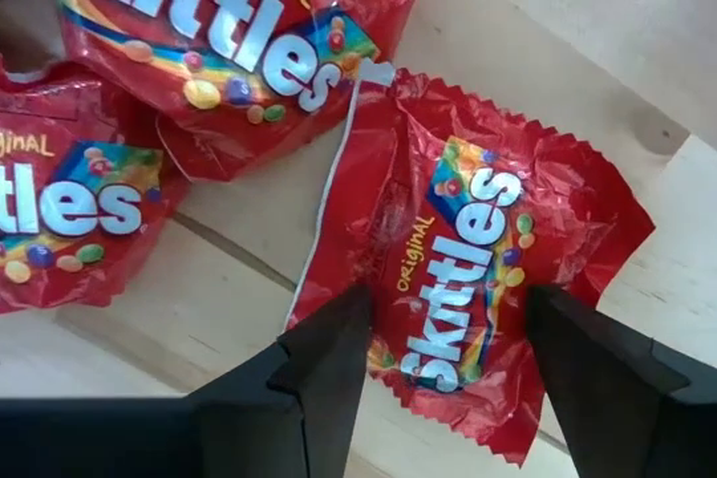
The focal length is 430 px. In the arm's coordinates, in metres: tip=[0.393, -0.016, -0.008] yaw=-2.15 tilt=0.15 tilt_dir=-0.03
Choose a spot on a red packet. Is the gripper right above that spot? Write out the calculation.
Red packet: pixel (90, 181)
Spot straight below the gripper: (461, 309)
Gap right in the picture ≈ -0.075 m
Gap up in the picture ≈ 0.034 m
Picture right, in the arm's axes = (cos(yaw), sin(yaw)) = (cos(-2.15), sin(-2.15)) = (-0.547, -0.837)
Picture up, in the arm's axes = (-sin(yaw), cos(yaw)) = (0.837, -0.547)
Move = gap right × picture right + gap up × picture up = -0.075 × (-0.547, -0.837) + 0.034 × (0.837, -0.547) = (0.069, 0.044) m
Target = tip + move = (0.393, -0.016) + (0.069, 0.044) = (0.462, 0.028) m
Distance to move = √(0.069² + 0.044²) = 0.082 m
Lined up (within 0.02 m)? 0.082 ≥ 0.02, so no
